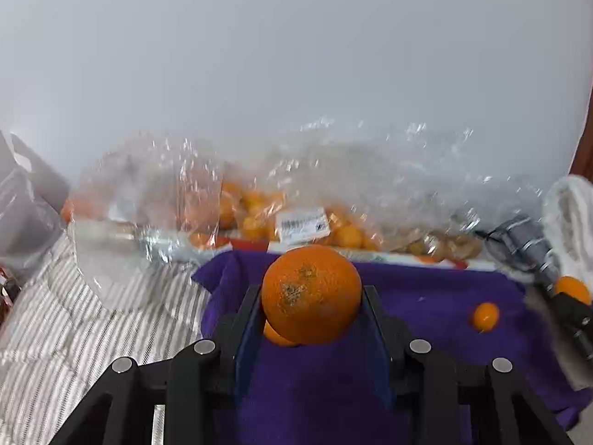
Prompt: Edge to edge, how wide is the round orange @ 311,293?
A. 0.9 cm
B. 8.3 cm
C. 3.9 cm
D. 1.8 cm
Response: C.

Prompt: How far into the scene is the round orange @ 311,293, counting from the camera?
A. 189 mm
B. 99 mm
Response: B.

